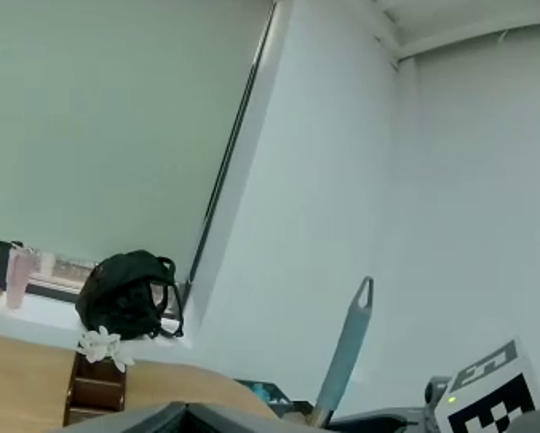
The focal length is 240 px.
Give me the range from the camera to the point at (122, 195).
933 mm, roughly.

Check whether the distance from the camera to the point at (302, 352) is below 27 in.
No.

